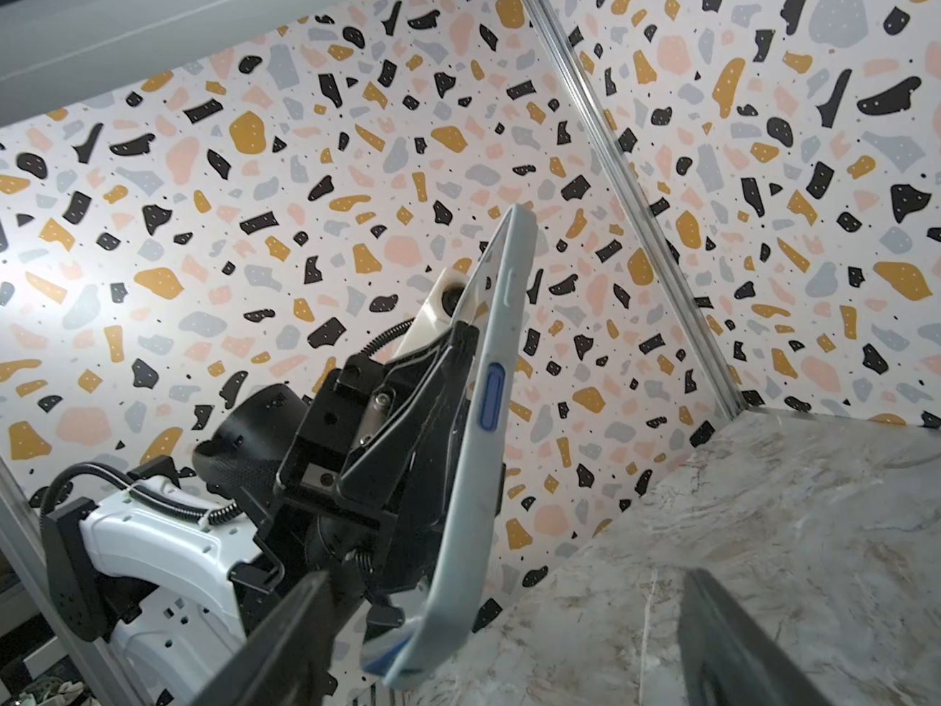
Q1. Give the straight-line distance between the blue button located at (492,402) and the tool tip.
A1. My estimate: 0.044 m.

